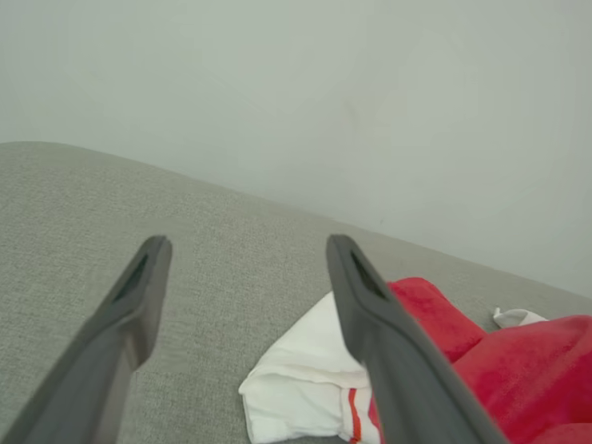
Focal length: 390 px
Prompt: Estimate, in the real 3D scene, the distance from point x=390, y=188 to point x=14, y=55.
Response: about 675 mm

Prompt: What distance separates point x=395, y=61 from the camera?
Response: about 600 mm

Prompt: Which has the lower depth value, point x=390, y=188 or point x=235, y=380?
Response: point x=235, y=380

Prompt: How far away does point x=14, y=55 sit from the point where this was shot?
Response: about 552 mm

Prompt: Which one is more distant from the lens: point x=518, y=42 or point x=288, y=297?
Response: point x=518, y=42

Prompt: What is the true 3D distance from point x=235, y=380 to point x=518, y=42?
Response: about 631 mm

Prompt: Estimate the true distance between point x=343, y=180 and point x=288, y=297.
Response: about 441 mm

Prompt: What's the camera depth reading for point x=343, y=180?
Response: about 703 mm

